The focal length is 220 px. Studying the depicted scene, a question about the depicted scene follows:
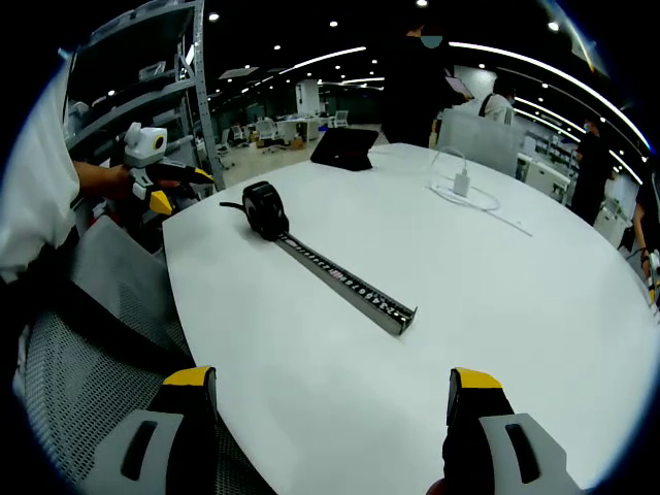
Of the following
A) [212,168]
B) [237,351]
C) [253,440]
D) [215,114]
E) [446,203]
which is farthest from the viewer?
[215,114]

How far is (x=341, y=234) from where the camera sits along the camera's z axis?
0.341 m

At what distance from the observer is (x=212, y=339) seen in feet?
0.667

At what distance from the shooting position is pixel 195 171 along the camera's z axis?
310 millimetres

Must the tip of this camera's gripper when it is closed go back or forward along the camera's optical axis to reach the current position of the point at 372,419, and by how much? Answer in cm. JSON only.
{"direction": "forward", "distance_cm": 2.0}

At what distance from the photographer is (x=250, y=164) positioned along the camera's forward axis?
3088 mm

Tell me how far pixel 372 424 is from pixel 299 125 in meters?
4.462

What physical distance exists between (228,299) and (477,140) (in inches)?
49.00

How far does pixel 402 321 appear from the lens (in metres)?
0.200

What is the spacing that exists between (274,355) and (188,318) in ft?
0.424

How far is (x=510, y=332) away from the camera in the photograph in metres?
0.189

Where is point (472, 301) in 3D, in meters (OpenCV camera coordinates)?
(0.175, 0.049, 0.231)

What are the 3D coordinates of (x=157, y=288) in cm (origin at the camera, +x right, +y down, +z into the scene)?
(-28.4, 4.2, 26.8)

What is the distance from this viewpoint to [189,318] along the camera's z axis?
0.735 feet

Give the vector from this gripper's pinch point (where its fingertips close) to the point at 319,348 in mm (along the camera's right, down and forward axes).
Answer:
(-18, 21, 75)

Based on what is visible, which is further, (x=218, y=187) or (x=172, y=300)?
(x=218, y=187)

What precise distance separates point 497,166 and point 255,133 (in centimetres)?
486.7

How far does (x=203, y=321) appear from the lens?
0.221 meters

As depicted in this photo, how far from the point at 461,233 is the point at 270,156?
372.5 cm

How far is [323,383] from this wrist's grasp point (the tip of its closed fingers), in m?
0.067

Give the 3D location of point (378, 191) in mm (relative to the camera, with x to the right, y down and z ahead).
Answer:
(103, -160, 465)

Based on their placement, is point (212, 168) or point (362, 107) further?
point (362, 107)

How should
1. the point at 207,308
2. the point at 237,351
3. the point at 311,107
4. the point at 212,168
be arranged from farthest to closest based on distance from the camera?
1. the point at 311,107
2. the point at 212,168
3. the point at 207,308
4. the point at 237,351

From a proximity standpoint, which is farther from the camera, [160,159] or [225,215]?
[225,215]

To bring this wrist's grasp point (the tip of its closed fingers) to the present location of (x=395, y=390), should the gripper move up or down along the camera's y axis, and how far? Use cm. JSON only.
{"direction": "down", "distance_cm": 5.2}

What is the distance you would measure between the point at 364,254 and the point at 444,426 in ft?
0.776

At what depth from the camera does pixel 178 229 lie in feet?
1.354
